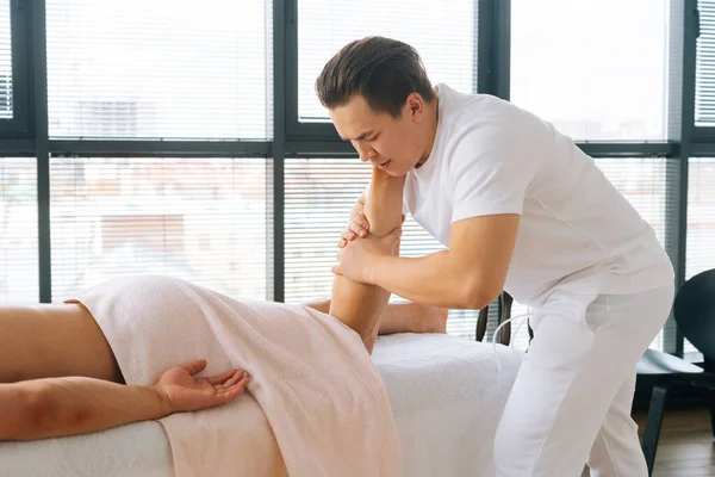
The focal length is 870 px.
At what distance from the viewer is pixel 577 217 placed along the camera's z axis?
6.03ft

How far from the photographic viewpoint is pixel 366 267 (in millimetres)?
1925

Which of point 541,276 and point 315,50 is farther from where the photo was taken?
point 315,50

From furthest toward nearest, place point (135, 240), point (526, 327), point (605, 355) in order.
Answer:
point (526, 327), point (135, 240), point (605, 355)

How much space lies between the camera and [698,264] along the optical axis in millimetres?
3850

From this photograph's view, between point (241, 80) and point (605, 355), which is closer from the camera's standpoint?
point (605, 355)

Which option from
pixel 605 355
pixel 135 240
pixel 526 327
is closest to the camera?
pixel 605 355

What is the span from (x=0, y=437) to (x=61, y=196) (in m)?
1.64

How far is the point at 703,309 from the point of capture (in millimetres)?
3037

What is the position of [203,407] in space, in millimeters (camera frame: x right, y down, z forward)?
(-314, 343, 1759)

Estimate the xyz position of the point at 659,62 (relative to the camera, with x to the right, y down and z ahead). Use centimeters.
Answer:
(131, -76, 374)

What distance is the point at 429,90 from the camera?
1815 mm

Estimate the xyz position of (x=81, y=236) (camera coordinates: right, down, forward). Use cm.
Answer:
(-98, -1, 308)

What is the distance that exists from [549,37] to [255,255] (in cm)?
152

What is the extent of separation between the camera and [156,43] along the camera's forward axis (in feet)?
10.2

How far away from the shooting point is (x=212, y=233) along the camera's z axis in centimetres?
325

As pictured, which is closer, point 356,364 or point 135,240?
point 356,364

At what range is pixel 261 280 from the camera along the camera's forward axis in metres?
3.32

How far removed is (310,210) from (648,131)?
154 cm

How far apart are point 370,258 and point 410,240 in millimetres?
1578

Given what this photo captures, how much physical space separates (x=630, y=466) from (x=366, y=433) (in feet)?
1.99

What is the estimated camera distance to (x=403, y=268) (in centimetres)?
179

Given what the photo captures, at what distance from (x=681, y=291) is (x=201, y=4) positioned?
80.0 inches
